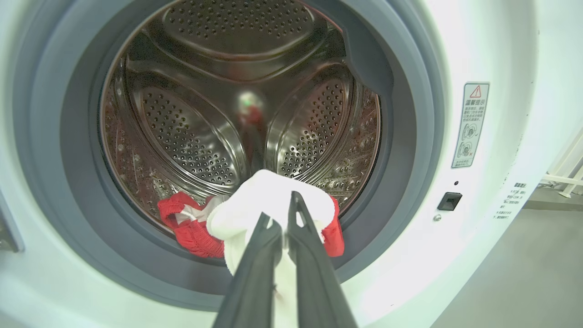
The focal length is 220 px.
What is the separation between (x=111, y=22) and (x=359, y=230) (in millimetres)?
273

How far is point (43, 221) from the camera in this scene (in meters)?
0.14

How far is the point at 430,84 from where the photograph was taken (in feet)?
0.53

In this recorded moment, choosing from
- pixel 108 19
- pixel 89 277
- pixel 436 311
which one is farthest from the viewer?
pixel 436 311

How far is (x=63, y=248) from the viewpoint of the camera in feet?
0.52

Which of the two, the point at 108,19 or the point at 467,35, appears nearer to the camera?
the point at 108,19

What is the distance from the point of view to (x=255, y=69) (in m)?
0.39

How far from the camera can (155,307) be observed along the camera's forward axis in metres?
0.21

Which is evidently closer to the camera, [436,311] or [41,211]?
[41,211]

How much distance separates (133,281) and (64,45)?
0.19m

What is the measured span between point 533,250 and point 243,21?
1465 mm

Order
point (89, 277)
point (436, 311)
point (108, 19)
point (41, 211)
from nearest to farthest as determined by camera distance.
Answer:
1. point (108, 19)
2. point (41, 211)
3. point (89, 277)
4. point (436, 311)

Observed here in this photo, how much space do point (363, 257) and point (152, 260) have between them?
8.55 inches

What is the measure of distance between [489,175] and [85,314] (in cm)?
40.2

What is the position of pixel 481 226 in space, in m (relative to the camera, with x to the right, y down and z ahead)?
(0.206, 0.073, 0.233)

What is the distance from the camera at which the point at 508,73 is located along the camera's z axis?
0.17m

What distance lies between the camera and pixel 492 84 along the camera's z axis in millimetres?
171

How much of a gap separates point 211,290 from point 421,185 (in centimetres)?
24.0

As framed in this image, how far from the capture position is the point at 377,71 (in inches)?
7.37

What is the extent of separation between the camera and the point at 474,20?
0.14 metres

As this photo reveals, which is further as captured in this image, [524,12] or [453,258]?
[453,258]

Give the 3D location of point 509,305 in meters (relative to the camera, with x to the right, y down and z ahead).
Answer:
(0.702, 0.471, 0.668)

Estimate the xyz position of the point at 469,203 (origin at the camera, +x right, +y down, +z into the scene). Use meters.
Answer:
(0.191, 0.048, 0.232)
